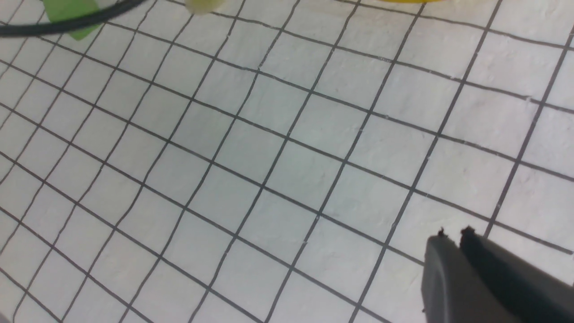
Can you tell how far the spot at 390,308 is from the camera?
Answer: approximately 243 millimeters
How much distance lies between the spot at 104,65 and the spot at 376,128, point to point?
Answer: approximately 275 millimeters
From this vantage point, how far off is the spot at 81,95?
Answer: approximately 392 millimeters
How far does the camera sit from the spot at 484,133?
Answer: approximately 257 millimeters
Find the depth of the spot at 376,128.
Answer: approximately 282 millimeters
